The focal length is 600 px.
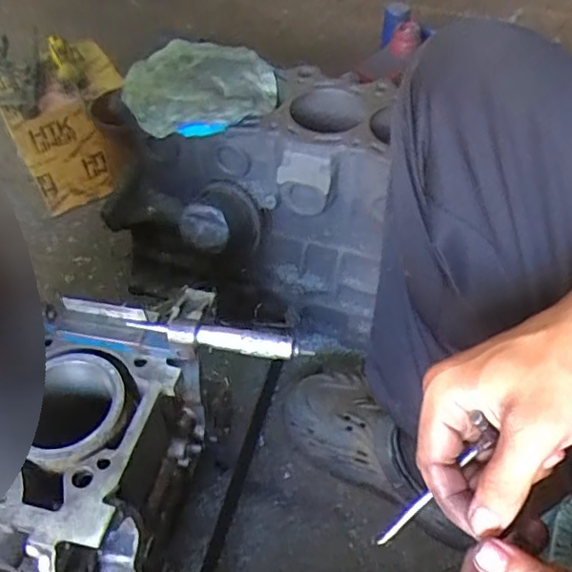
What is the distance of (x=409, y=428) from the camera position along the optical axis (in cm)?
57.9

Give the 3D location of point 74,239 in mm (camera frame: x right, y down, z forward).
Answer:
(-333, -73, 940)

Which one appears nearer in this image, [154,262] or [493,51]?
[493,51]

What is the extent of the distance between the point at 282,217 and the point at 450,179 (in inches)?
13.86

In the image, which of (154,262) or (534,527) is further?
(154,262)

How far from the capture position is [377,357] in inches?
23.95

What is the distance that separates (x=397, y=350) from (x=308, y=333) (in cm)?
23.9

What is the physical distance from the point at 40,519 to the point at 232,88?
0.50 metres

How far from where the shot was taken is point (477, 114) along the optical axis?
0.37 metres

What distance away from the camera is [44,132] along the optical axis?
897 millimetres

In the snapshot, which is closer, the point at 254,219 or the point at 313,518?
the point at 313,518

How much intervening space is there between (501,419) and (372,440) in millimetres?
343

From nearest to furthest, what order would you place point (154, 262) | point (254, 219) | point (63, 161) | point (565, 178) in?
1. point (565, 178)
2. point (254, 219)
3. point (154, 262)
4. point (63, 161)

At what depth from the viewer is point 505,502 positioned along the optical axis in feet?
0.93

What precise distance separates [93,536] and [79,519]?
0.01m

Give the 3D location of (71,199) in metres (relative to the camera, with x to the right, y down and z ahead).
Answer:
(-0.351, -0.141, 0.974)

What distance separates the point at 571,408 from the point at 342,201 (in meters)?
0.44

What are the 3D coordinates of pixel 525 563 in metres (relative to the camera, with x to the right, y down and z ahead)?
(0.108, 0.125, 0.269)

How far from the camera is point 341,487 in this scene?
672 millimetres

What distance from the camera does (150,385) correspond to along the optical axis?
0.45 meters

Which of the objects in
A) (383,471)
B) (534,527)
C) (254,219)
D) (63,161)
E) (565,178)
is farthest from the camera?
(63,161)

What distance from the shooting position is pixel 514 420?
0.904 feet

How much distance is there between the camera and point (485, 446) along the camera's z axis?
12.58 inches
